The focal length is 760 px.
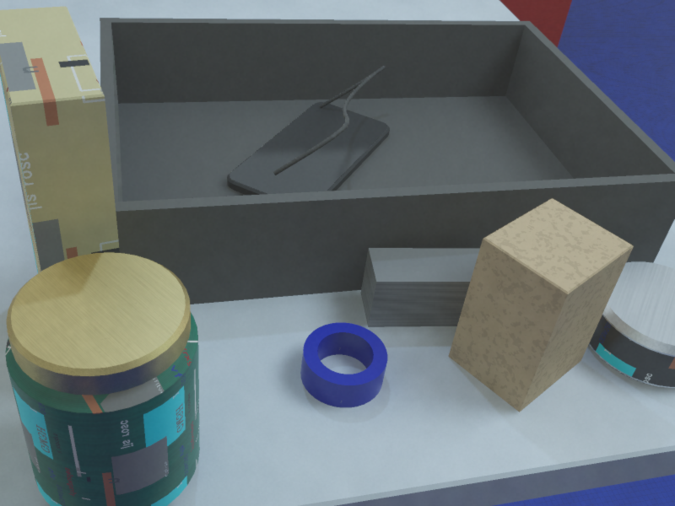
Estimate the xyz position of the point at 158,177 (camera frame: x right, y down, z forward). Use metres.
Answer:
(-0.134, -0.057, 0.566)

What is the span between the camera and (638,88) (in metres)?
2.624

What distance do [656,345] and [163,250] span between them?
0.292 m

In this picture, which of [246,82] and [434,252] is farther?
[246,82]

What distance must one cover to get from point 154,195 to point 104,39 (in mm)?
131

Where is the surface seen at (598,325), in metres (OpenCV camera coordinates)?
(0.160, 0.045, 0.463)

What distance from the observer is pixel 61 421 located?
11.74 inches

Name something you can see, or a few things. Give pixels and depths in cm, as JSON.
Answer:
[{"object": "box", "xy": [57, 135], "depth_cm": 31.3}, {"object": "jar", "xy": [106, 380], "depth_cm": 28.9}, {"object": "phone", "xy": [318, 164], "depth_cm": 58.8}]

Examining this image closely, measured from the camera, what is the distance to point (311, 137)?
2.028 ft

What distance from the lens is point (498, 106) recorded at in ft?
2.345

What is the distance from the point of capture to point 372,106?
2.257 feet

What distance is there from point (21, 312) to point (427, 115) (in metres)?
0.461

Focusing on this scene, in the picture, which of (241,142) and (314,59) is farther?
(314,59)

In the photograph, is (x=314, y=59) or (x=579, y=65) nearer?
(x=314, y=59)

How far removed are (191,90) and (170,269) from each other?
0.834ft

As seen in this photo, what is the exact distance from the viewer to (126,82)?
2.076 feet

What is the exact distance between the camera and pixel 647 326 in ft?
1.467

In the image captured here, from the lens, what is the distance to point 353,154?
60.5 centimetres
